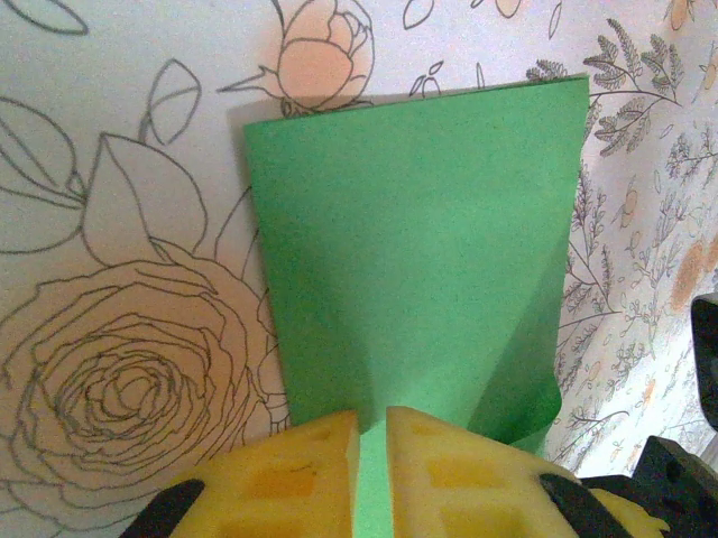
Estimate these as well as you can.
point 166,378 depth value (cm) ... 6.5
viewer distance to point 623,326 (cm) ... 18.5
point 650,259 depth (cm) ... 18.3
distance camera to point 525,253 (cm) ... 11.6
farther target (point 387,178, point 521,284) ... point 521,284
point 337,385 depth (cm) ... 8.7
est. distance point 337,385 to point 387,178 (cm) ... 4.1
